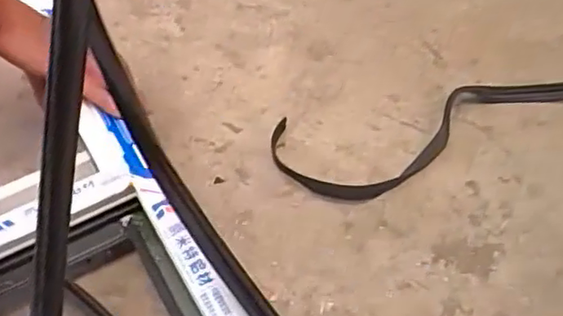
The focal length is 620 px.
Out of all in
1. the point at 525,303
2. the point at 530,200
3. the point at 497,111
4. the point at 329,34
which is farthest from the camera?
the point at 329,34

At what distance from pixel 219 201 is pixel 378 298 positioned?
0.660ft

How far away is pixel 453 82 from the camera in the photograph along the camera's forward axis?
2.531 ft

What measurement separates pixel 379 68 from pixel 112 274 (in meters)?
0.418

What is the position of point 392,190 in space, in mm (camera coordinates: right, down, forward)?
(121, 35, 680)

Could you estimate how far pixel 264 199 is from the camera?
0.682 meters

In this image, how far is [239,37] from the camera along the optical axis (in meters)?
0.852

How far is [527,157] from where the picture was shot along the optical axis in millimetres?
712

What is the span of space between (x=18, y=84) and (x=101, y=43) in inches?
16.86

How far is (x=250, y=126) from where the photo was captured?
0.745 m

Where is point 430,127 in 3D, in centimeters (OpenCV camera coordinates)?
(17.4, -3.6, 73.6)

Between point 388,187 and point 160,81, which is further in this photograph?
point 160,81

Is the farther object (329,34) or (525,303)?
(329,34)

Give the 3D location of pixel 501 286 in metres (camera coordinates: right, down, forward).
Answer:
(0.216, 0.127, 0.616)

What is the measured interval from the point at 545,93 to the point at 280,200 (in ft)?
1.141

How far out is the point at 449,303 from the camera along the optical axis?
1.995 ft

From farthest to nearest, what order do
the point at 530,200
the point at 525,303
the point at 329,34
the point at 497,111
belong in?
1. the point at 329,34
2. the point at 497,111
3. the point at 530,200
4. the point at 525,303

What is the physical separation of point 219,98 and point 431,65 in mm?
268

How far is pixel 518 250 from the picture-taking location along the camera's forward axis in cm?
64.1

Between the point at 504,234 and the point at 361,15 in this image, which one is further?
the point at 361,15

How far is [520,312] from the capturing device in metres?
0.600

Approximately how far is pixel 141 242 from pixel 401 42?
1.421 feet

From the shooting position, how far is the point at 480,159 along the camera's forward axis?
70.8cm
